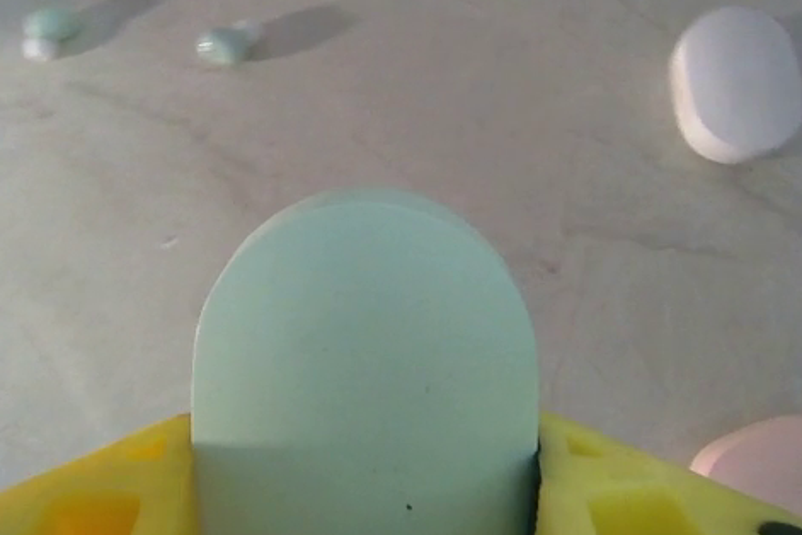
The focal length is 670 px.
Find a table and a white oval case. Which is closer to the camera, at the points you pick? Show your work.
Table: pixel (17, 290), depth ≈ 29.0 cm
White oval case: pixel (738, 82), depth ≈ 24.8 cm
Compare the depths: 24.8 < 29.0
Answer: white oval case
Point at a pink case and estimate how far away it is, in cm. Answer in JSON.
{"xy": [792, 476], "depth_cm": 22.2}
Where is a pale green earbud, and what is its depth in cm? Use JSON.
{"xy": [225, 46], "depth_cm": 29.5}
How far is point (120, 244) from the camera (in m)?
0.290
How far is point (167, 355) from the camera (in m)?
0.276
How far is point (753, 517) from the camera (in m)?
0.064
